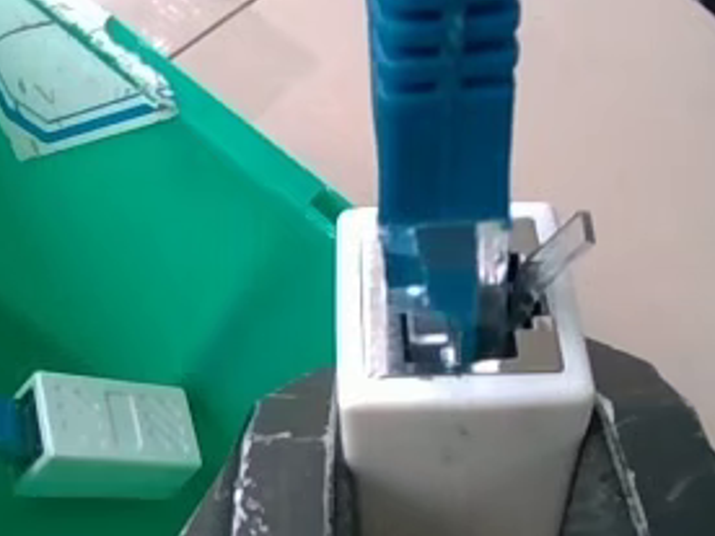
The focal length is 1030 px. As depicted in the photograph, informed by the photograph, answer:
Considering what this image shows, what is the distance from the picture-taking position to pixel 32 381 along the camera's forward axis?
0.696 ft

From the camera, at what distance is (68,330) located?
236 millimetres

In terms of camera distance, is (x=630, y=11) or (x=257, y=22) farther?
(x=630, y=11)

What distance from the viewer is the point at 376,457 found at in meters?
0.076

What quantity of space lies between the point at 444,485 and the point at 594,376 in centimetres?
1.5

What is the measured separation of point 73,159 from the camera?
0.212 meters

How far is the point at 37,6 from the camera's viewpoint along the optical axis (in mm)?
199

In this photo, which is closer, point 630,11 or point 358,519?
point 358,519

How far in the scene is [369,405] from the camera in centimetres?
7.3

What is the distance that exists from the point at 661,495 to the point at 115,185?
16.3cm

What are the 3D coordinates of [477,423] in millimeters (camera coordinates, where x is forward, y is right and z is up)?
(74, 9, -11)

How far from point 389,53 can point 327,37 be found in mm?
327

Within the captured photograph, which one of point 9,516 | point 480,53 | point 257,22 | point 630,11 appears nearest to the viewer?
point 480,53

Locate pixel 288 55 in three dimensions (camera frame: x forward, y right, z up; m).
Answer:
(0.373, -0.025, 0.076)

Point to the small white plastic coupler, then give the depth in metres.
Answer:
(462, 407), 0.073 metres

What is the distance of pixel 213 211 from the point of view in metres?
0.203

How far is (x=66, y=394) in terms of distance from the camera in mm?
211
